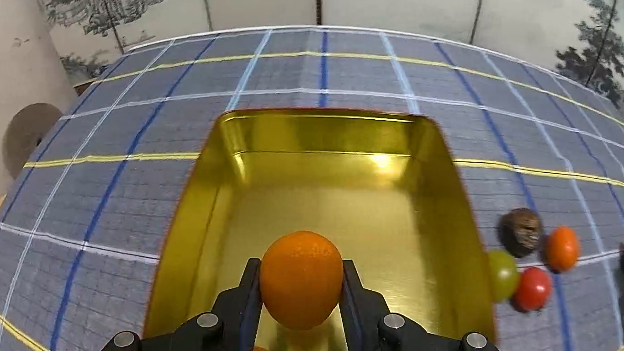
**Question:** Find the true width of the orange fruit near 301,268. Give it in cm.
**Answer:** 3.1cm.

**Question:** Report the point-to-point distance between the green tomato near 504,273 and the orange fruit near 301,268. Give it in cm.
**Answer:** 13.5cm.

**Question:** the green tomato vs the orange fruit near 301,268, which is further away
**Answer:** The green tomato.

